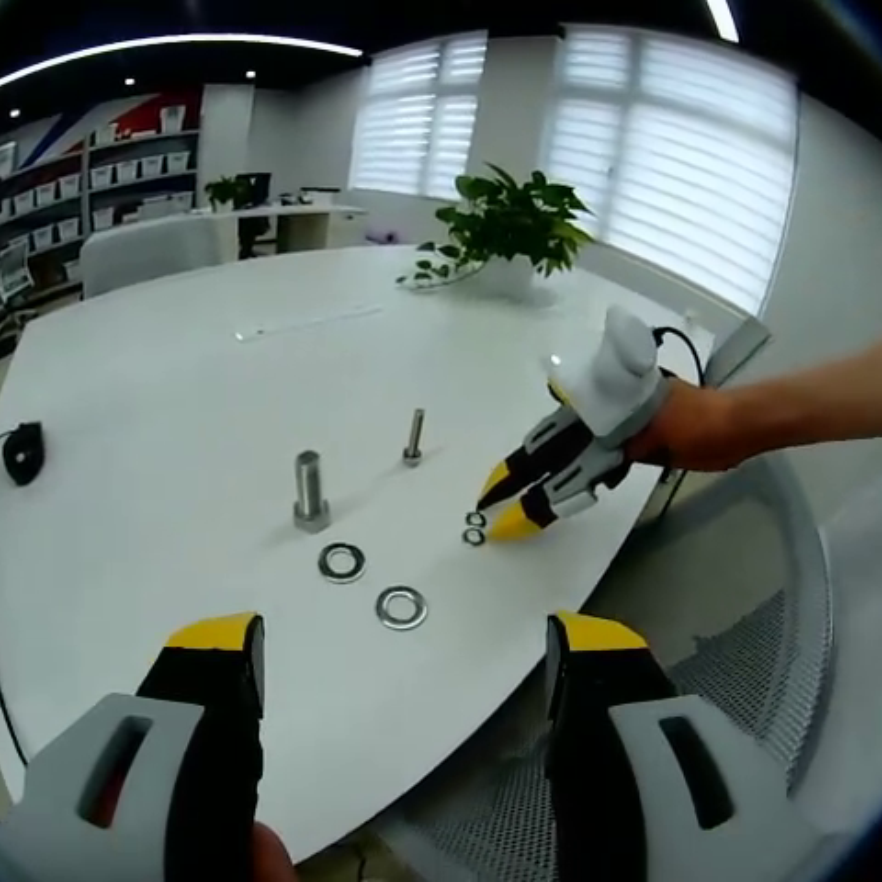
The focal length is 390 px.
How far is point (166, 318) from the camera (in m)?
0.64
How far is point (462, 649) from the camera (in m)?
0.24
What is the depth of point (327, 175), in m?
3.58
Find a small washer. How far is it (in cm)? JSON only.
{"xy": [394, 592], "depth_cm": 27.3}
